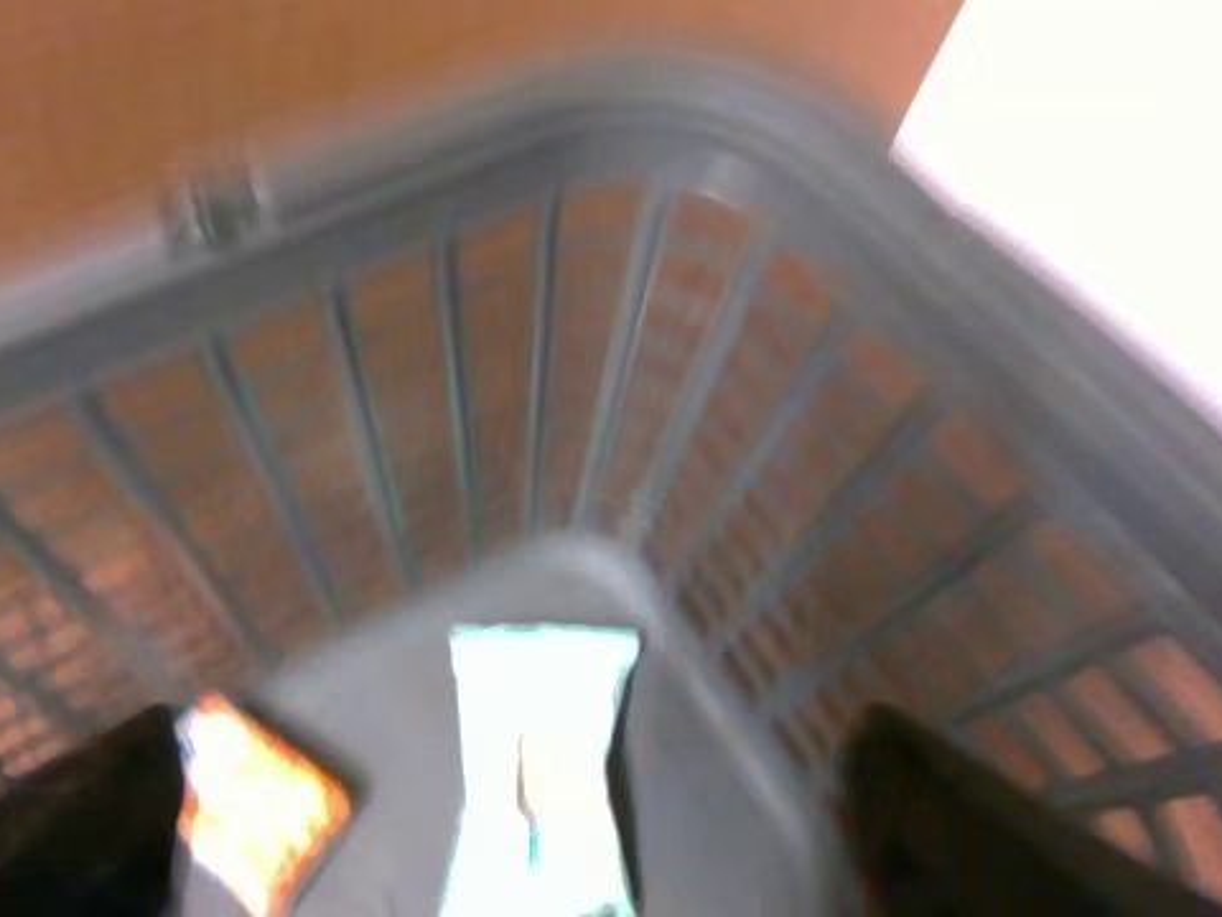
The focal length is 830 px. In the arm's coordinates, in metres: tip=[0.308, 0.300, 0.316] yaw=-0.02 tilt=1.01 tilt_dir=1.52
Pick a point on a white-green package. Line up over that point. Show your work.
White-green package: pixel (540, 673)
Spot straight below the gripper: (467, 905)
Offset right in the picture ≈ 0.031 m
Offset up in the picture ≈ 0.099 m
Picture right, in the arm's axes = (cos(yaw), sin(yaw)) = (cos(-0.02), sin(-0.02)) = (1.000, -0.020)
Picture up, in the arm's axes = (-sin(yaw), cos(yaw)) = (0.020, 1.000)
Move = offset right × picture right + offset up × picture up = 0.031 × (1.000, -0.020) + 0.099 × (0.020, 1.000) = (0.033, 0.098) m
Goal = tip + move = (0.308, 0.300) + (0.033, 0.098) = (0.341, 0.398) m
Distance to move = √(0.033² + 0.098²) = 0.103 m
Lined up to begin with (within 0.02 m)? 0.103 ≥ 0.02, so no
